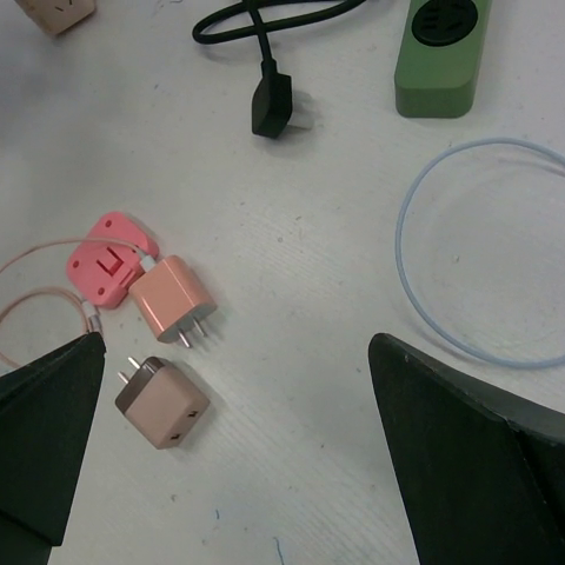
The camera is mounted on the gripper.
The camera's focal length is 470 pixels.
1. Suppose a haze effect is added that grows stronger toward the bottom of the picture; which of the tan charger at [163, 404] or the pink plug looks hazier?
The tan charger
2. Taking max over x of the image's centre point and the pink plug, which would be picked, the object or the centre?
The centre
